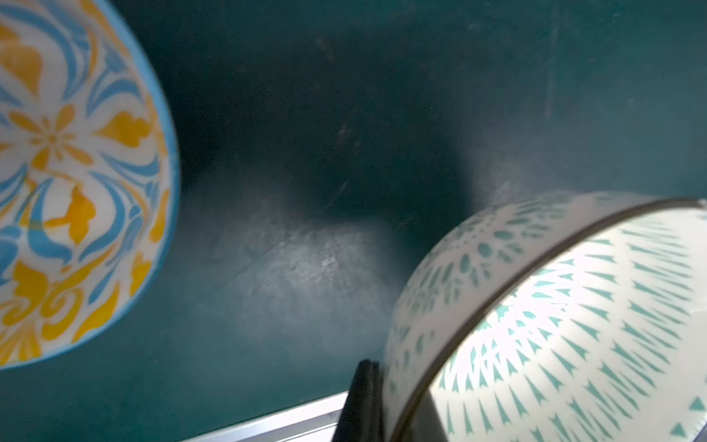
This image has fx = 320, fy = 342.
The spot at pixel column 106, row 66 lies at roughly 0.13 m from the camera.
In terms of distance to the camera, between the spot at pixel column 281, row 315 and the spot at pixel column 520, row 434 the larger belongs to the spot at pixel column 281, row 315.
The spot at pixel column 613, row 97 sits 0.15 m from the camera.
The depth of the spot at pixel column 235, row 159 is 0.15 m.
